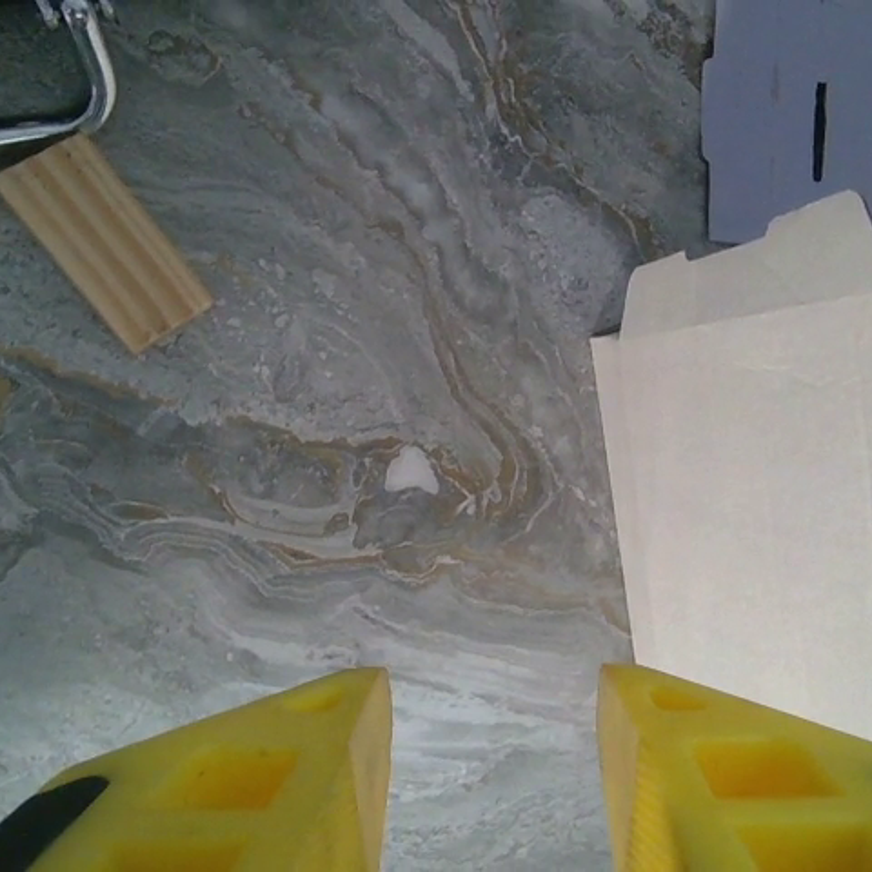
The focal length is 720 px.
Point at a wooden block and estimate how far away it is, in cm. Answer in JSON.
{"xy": [66, 191], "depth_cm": 20.4}
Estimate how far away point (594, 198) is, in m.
0.31
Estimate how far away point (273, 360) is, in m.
0.25
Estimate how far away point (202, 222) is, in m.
0.23
